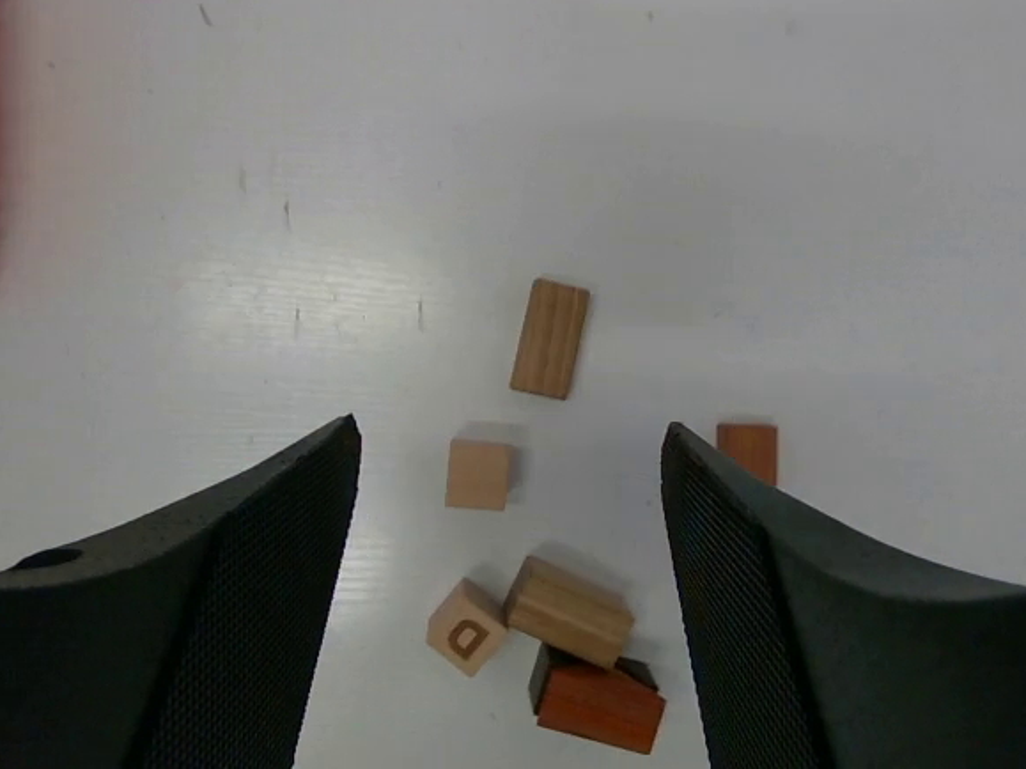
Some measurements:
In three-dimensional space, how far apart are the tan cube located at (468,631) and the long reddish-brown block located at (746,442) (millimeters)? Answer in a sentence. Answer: The actual distance between the tan cube located at (468,631) and the long reddish-brown block located at (746,442) is close to 176 millimeters.
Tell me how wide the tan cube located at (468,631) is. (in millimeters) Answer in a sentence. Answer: From the image, the width of the tan cube located at (468,631) is estimated at 35 millimeters.
